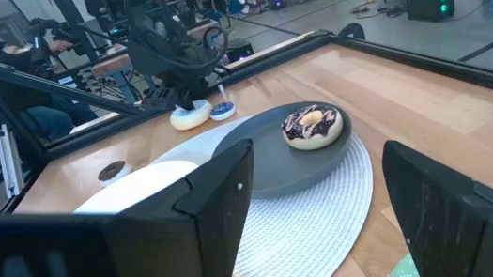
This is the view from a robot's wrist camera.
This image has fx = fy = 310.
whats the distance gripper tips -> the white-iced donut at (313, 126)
0.280 m.
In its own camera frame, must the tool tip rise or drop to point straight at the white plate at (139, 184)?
Down.
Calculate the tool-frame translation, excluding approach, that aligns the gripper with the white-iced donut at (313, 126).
Right: 0.015 m, down: 0.104 m.
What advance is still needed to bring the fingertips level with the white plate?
0.250 m.
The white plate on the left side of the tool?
Yes.
